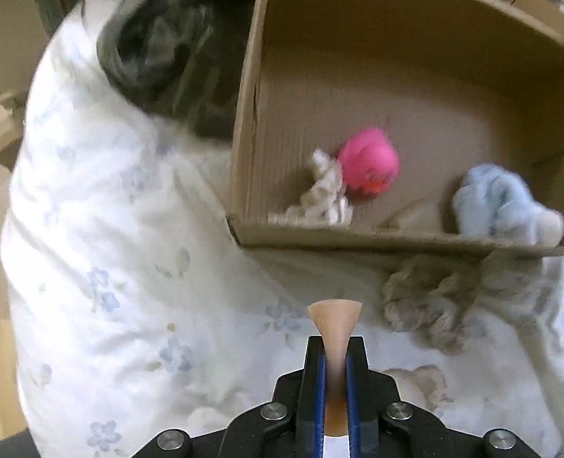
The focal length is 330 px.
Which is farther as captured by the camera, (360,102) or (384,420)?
(360,102)

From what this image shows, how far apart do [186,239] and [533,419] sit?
12.00 inches

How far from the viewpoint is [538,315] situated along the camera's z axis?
214mm

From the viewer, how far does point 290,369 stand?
0.190 meters

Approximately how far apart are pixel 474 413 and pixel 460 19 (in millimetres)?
301

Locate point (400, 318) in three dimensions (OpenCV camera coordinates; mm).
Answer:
(75, 57, 199)

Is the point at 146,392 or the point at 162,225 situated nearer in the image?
the point at 146,392

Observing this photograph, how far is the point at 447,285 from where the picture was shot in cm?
20.0

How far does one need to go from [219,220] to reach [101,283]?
9.2cm

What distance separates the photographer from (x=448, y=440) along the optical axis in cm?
5.7

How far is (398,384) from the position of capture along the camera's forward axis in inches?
7.58

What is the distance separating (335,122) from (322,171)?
0.065 meters

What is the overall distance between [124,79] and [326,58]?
167 mm

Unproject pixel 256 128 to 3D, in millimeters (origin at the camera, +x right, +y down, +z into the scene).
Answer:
(-20, -76, 244)

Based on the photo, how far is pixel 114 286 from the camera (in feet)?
0.654

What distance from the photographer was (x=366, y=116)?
25.4 centimetres

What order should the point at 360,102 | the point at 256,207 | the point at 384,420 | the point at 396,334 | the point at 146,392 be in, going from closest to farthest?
the point at 384,420
the point at 146,392
the point at 396,334
the point at 256,207
the point at 360,102

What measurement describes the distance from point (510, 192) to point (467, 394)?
0.148m

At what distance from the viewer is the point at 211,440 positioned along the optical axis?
0.236ft

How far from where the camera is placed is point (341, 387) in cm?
10.2

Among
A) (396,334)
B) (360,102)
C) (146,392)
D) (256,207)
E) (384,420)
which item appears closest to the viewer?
(384,420)

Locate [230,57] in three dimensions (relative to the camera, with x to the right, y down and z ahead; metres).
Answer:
(-0.044, -0.134, 0.236)

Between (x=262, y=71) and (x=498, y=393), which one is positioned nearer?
(x=498, y=393)
